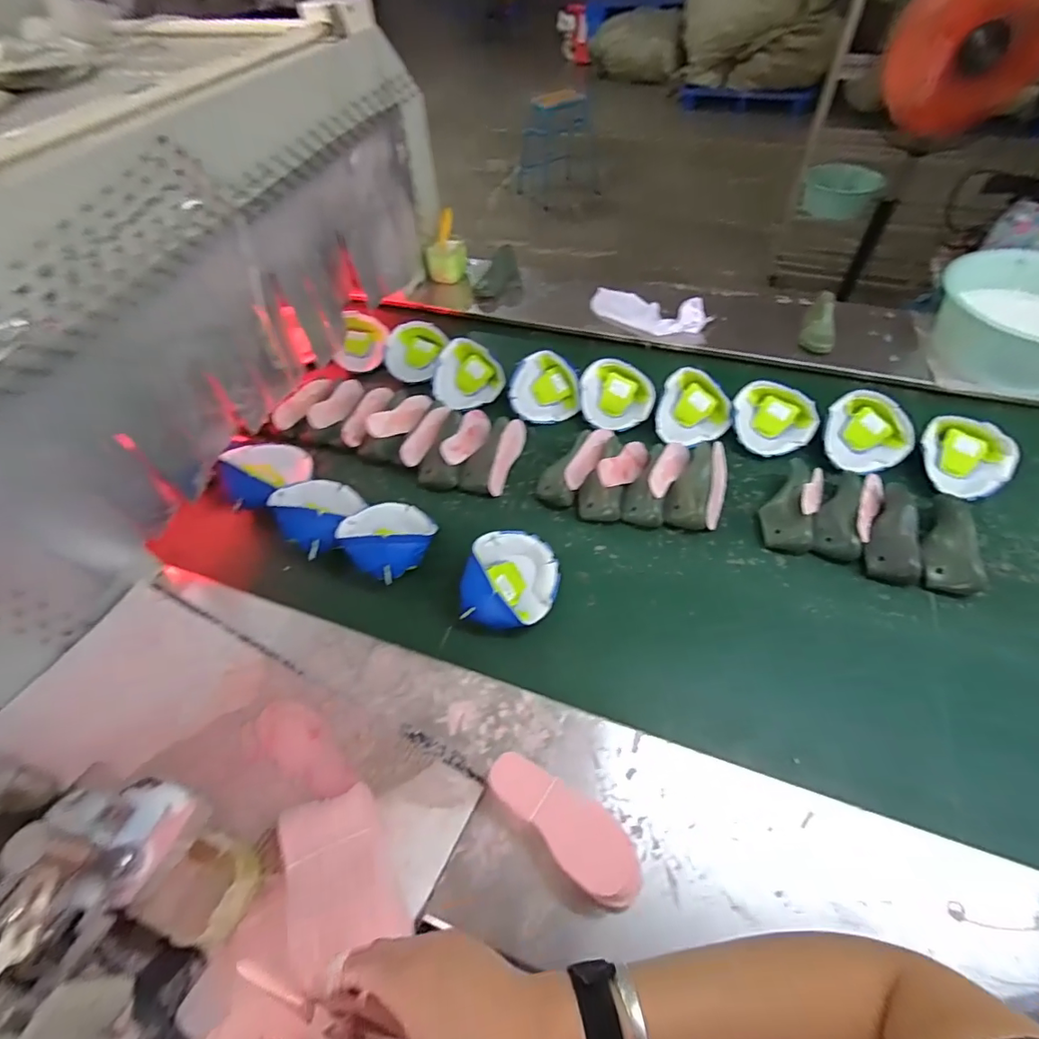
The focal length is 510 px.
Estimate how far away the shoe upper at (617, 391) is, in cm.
94.6
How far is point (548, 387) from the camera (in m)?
0.920
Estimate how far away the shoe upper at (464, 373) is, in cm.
99.0
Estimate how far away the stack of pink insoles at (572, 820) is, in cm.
52.0
